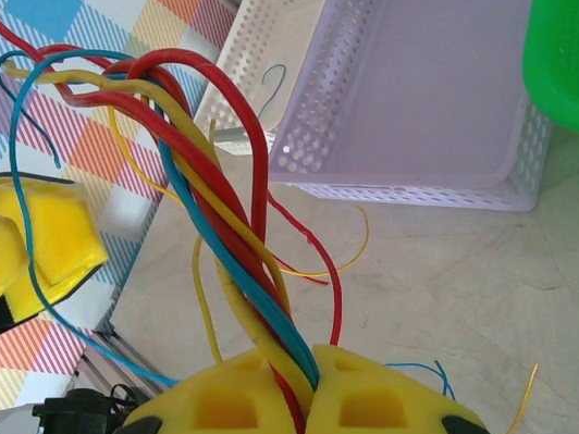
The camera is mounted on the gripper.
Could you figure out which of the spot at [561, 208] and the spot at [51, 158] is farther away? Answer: spot at [51, 158]
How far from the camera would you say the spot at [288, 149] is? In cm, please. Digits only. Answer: 46.6
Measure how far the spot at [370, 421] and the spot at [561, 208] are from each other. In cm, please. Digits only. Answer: 31.1
